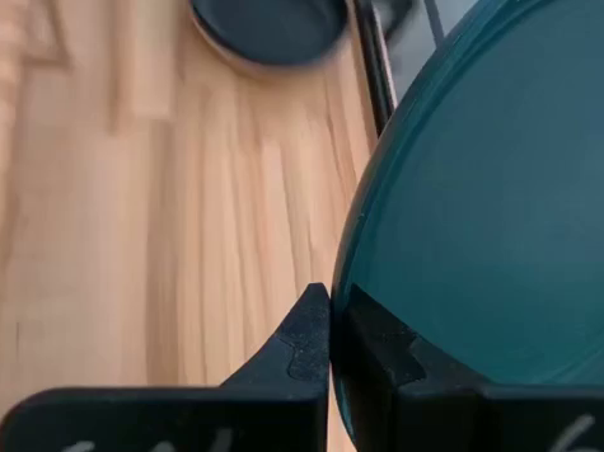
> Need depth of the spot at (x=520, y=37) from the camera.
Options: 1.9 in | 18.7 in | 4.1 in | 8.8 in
4.1 in
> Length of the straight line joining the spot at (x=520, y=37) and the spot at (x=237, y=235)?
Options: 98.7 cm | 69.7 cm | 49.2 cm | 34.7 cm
34.7 cm
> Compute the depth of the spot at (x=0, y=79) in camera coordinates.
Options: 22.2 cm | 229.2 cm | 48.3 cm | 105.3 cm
22.2 cm
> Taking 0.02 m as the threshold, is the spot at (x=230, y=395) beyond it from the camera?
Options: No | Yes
Yes
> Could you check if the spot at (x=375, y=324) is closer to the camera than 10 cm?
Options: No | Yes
Yes
